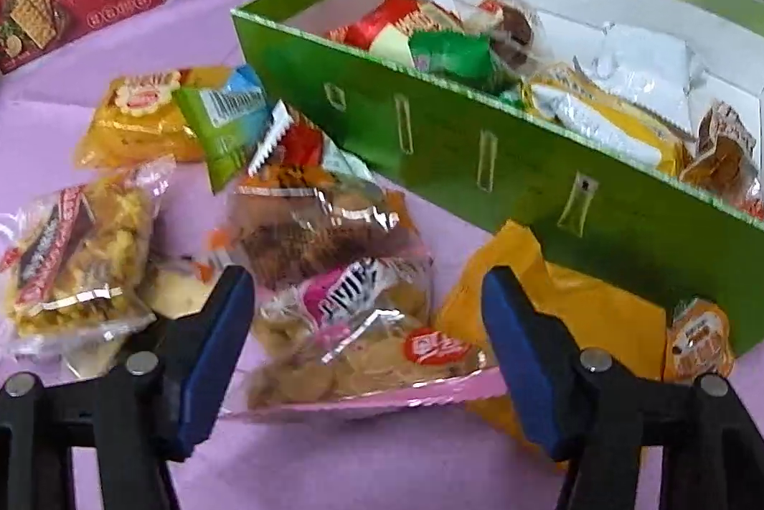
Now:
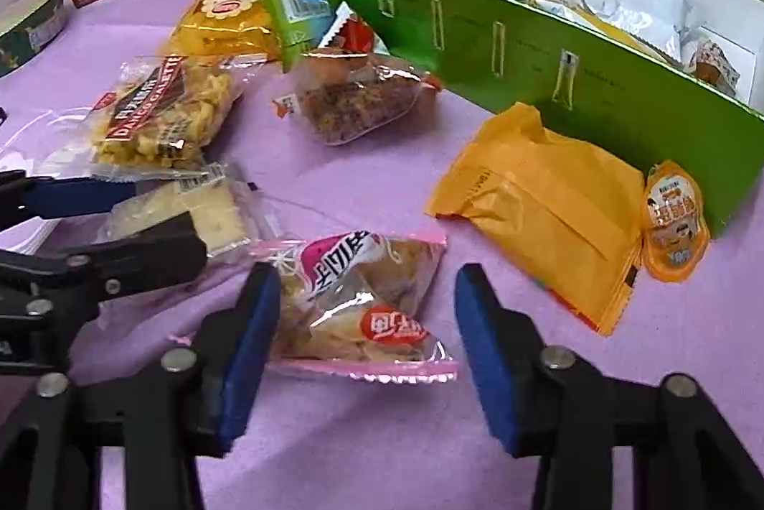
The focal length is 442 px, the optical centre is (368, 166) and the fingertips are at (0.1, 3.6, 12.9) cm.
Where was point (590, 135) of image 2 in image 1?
[601, 262]
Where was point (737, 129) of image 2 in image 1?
out of view
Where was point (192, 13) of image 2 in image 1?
[106, 106]
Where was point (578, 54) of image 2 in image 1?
[595, 180]
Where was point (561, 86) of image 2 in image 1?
[570, 212]
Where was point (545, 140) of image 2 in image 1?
[549, 283]
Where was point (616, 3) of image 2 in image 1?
[613, 61]
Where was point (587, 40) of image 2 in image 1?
[604, 163]
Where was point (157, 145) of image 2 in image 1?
[78, 300]
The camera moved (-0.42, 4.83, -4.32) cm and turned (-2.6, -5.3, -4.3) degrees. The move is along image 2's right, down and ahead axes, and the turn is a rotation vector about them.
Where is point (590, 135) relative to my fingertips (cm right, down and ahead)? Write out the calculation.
In image 1: (601, 262)
Lens distortion: too large to triangulate
Depth: about 17.6 cm
Right of the camera: about 9.8 cm
Down from the camera: about -1.3 cm
Offset = (right, down, depth) - fingertips = (9.8, -1.3, 17.6) - (0.1, 3.6, 12.9) = (9.7, -4.9, 4.7) cm
Between the fingers? no
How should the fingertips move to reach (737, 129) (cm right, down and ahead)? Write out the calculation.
In image 1: out of view, so can't triangulate
Depth: about 11.5 cm
Right of the camera: about 13.0 cm
Down from the camera: about -1.3 cm
Offset = (right, down, depth) - fingertips = (13.0, -1.3, 11.5) - (0.1, 3.6, 12.9) = (12.9, -4.9, -1.4) cm
Between the fingers? no
